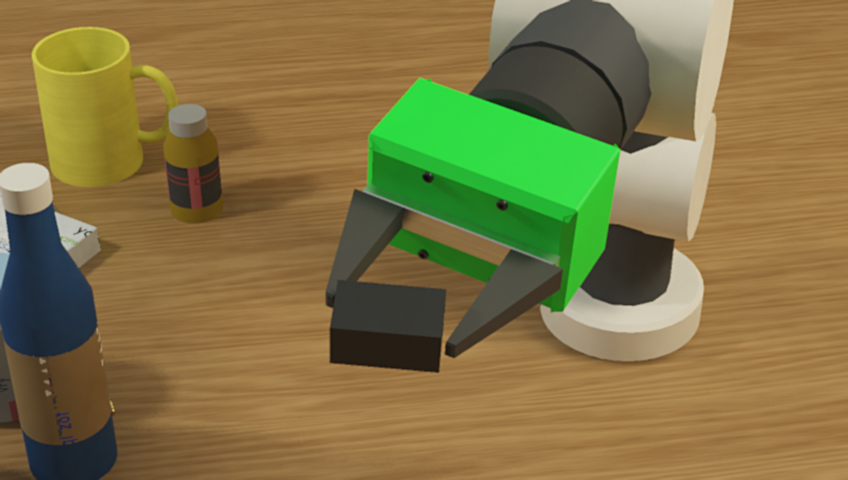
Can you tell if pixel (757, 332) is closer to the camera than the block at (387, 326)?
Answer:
nope
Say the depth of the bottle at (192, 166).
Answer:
Looking through the camera, the bottle at (192, 166) is about 1.29 m away.
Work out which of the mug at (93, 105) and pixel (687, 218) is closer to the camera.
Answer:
The mug at (93, 105) and pixel (687, 218) differ in depth, and the closer of them is pixel (687, 218).
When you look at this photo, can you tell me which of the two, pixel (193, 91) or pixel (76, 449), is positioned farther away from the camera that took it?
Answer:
As for pixel (193, 91) and pixel (76, 449), the farther away is pixel (193, 91).
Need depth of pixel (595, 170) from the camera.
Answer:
The depth of pixel (595, 170) is 0.66 m.
